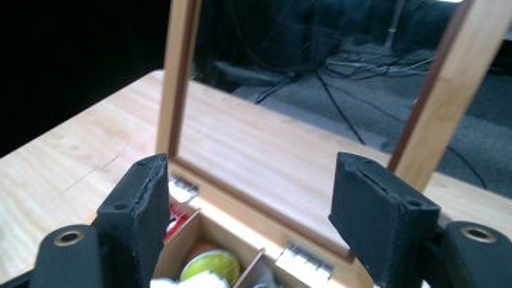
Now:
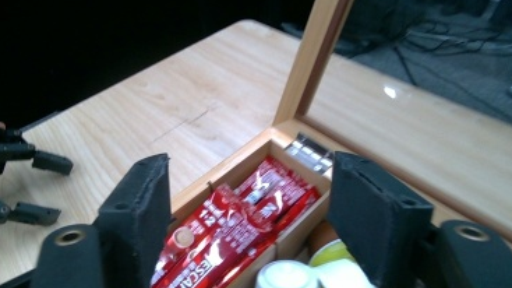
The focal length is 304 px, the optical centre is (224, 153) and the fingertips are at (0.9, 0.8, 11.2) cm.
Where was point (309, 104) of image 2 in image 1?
[178, 146]
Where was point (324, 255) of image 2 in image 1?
[189, 270]
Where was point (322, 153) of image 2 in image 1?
[190, 185]
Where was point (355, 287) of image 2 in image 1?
out of view
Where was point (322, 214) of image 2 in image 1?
[193, 235]
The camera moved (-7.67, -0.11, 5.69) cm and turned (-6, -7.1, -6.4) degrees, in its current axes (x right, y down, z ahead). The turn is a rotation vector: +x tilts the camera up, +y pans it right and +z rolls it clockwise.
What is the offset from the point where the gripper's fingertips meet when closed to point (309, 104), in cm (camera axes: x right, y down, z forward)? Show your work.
In image 1: (178, 146)
Lens distortion: small
Without the rotation = (178, 146) rotated by (6, 7.1, 6.4) degrees = (219, 111)
Disparity in x = 219 - 309 = -90 px
Pixels from centre = 219 - 224 = -5 px
Depth = (focal length * move right - pixels from centre * move ahead) / disparity = (304 * (-7.67) - (-5) * 5.69) / (-90) = (-2331.68 - (-28.45)) / (-90) = -2303.23 / (-90) = 25.6 cm
Right of the camera = (x - centre x) * depth / focal length = (309 - 224) * 25.6 / 304 = 7.2 cm
Down from the camera = (y - centre y) * depth / focal length = (104 - 153) * 25.6 / 304 = -4.1 cm
Offset = (right, down, depth) - fingertips = (7.2, -4.1, 25.6) - (0.9, 0.8, 11.2) = (6.3, -4.9, 14.4) cm
Between the fingers? no
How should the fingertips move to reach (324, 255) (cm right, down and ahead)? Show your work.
In image 1: (189, 270)
Lens distortion: small
Without the rotation = (189, 270) rotated by (6, 7.1, 6.4) degrees = (217, 232)
Disparity in x = 217 - 324 = -107 px
Pixels from centre = 217 - 224 = -7 px
Depth = (focal length * move right - pixels from centre * move ahead) / disparity = (304 * (-7.67) - (-7) * 5.69) / (-107) = (-2331.68 - (-39.83)) / (-107) = -2291.85 / (-107) = 21.4 cm
Right of the camera = (x - centre x) * depth / focal length = (324 - 224) * 21.4 / 304 = 7.0 cm
Down from the camera = (y - centre y) * depth / focal length = (255 - 153) * 21.4 / 304 = 7.2 cm
Offset = (right, down, depth) - fingertips = (7.0, 7.2, 21.4) - (0.9, 0.8, 11.2) = (6.1, 6.4, 10.2) cm
Between the fingers? no
